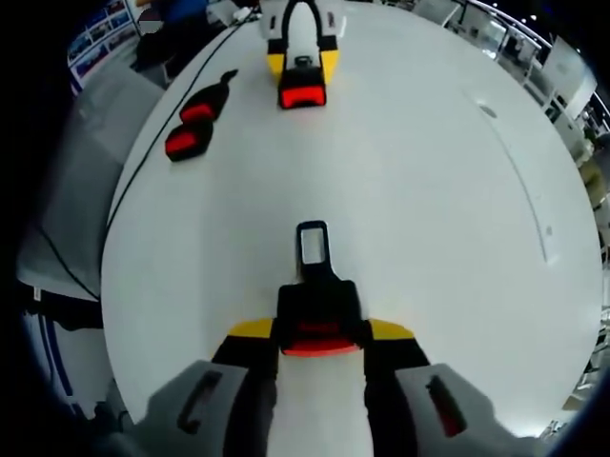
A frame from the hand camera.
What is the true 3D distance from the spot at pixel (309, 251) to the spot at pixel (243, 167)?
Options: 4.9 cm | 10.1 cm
10.1 cm
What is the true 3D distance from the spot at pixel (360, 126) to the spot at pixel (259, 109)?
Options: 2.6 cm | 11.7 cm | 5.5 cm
11.7 cm
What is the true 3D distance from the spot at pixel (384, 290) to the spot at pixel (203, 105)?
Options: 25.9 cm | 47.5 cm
25.9 cm
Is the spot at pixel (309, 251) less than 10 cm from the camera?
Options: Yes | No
No
